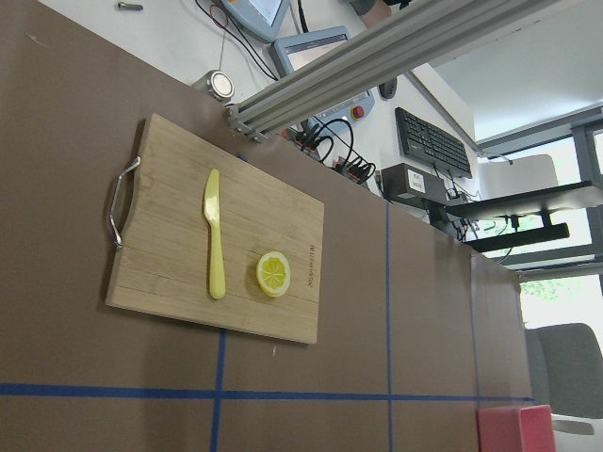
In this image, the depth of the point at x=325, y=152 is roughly 97 centimeters.
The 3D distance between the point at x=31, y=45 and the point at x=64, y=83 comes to 5 centimeters.
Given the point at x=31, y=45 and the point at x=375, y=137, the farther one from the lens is the point at x=375, y=137.
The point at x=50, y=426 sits 42 centimeters from the camera.
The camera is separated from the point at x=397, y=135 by 125 centimeters.
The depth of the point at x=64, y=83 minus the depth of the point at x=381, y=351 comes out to -34 centimeters.
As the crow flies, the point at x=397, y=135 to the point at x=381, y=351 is 67 centimeters.
